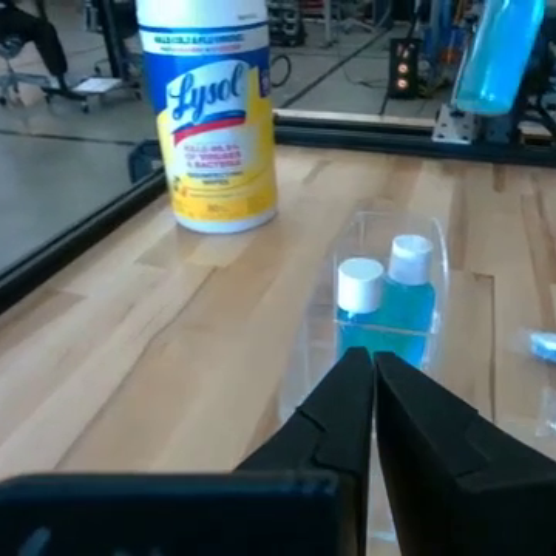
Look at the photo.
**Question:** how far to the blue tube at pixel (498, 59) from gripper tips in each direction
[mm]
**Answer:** Right by 139 mm, up by 91 mm, forward by 379 mm

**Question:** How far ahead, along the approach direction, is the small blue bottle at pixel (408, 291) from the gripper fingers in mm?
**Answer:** 131 mm

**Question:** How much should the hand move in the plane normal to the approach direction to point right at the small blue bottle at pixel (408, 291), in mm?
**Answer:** Right by 30 mm, down by 32 mm

